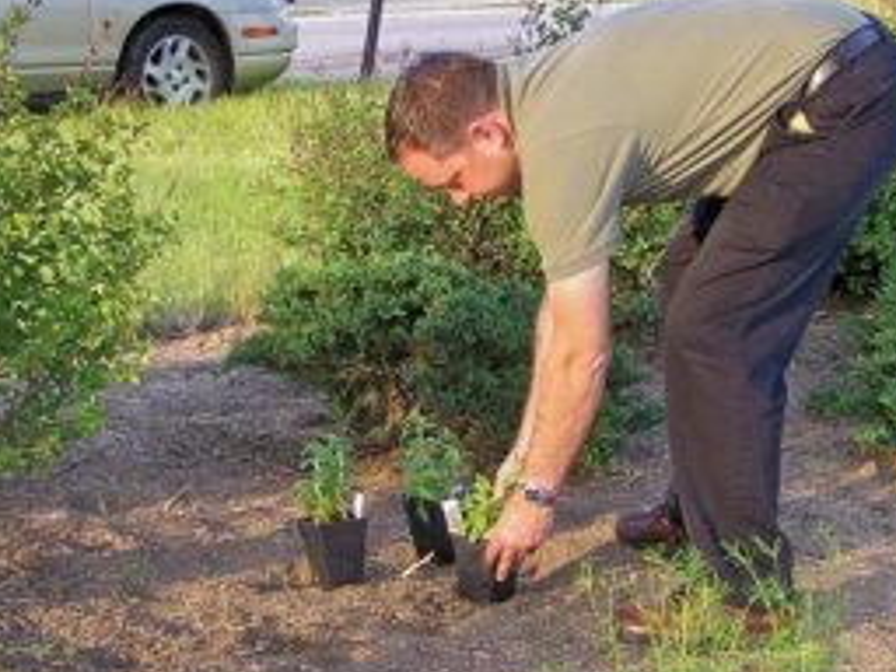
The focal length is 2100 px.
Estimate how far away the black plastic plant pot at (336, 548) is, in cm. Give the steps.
Edge pixels: (331, 519), (331, 590)
True size: about 14.7 cm
Apparent size = 590 - 519 = 71 px
Distance from the camera = focal length * true size / apparent size = 2100 * 14.7 / 71 = 434.8 cm
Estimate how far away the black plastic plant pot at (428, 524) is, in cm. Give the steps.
Edge pixels: (420, 496), (438, 565)
True size: about 15.4 cm
Apparent size = sqrt((438 - 420)^2 + (565 - 496)^2) = 71 px
Distance from the camera = focal length * true size / apparent size = 2100 * 15.4 / 71 = 455.5 cm
